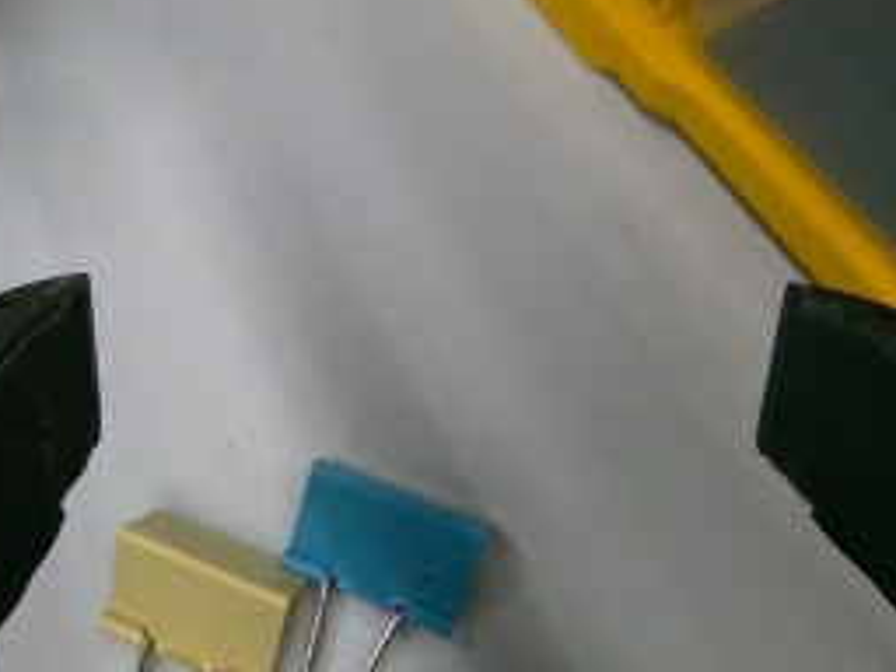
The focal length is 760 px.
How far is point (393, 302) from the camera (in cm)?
21.1
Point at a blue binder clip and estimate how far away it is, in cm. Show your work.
Position in the image: (393, 547)
Edge pixels: (288, 553), (460, 610)
Size in the image = sqrt((460 - 288)^2 + (610 - 553)^2) = 181 px
Actual size: about 4.1 cm
Depth = focal length * actual size / size in the image = 760 * 4.1 / 181 = 17.2 cm
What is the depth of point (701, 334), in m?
0.20
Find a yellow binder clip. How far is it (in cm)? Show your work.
Position in the image: (201, 593)
Edge pixels: (118, 578), (280, 634)
Size in the image = sqrt((280 - 118)^2 + (634 - 578)^2) = 171 px
Actual size: about 3.9 cm
Depth = focal length * actual size / size in the image = 760 * 3.9 / 171 = 17.3 cm
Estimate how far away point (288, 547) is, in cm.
17.6
